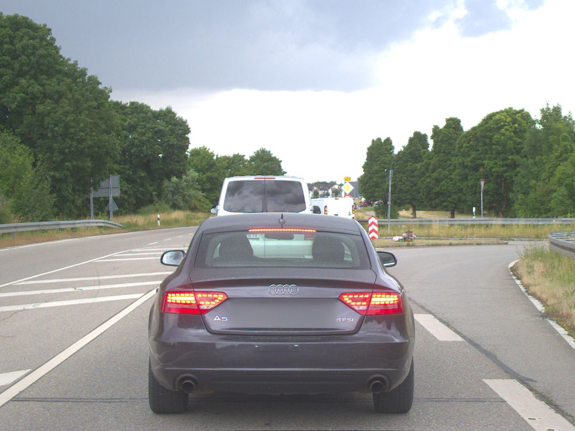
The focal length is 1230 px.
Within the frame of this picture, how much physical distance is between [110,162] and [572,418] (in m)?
63.4

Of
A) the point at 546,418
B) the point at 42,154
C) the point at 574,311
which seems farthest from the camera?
the point at 42,154

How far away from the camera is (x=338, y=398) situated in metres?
7.67

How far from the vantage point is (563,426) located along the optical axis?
830 cm

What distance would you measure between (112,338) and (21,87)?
58.5 m

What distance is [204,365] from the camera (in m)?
7.61

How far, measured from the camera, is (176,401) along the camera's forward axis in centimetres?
824

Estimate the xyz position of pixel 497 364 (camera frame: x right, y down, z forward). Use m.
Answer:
(1.96, 1.37, 11.45)

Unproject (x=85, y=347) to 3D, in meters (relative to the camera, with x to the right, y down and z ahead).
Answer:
(-2.05, 1.34, 12.55)

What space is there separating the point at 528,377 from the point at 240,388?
12.5 ft

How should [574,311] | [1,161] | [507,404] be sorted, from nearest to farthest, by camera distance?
[507,404] < [574,311] < [1,161]

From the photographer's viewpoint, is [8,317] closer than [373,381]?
No

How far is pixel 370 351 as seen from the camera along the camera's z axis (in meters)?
7.60

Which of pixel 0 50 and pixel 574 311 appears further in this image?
pixel 0 50

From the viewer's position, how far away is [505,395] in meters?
9.57

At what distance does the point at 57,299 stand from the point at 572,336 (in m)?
8.32

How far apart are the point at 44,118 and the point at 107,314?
5203cm

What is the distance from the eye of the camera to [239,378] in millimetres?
7549

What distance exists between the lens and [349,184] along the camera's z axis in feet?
251

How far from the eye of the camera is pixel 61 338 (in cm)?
1336

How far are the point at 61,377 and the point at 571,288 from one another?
10560 millimetres

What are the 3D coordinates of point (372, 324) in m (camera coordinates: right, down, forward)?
(0.53, 0.67, 7.63)

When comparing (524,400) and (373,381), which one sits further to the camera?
(524,400)
